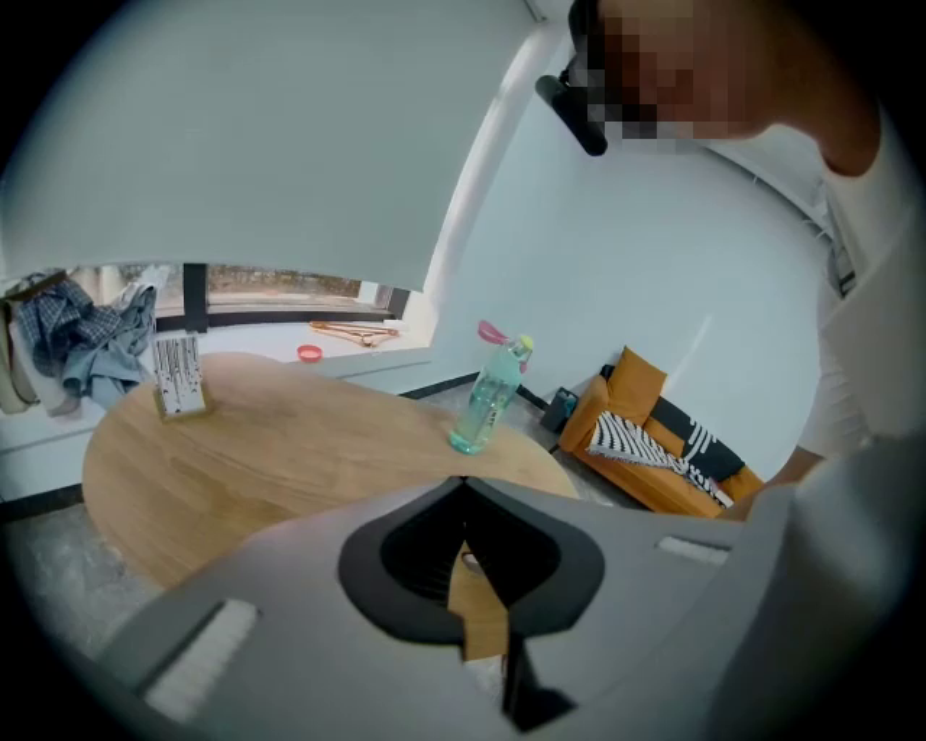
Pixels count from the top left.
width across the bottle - 7.2 centimetres.
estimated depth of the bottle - 37.5 centimetres.
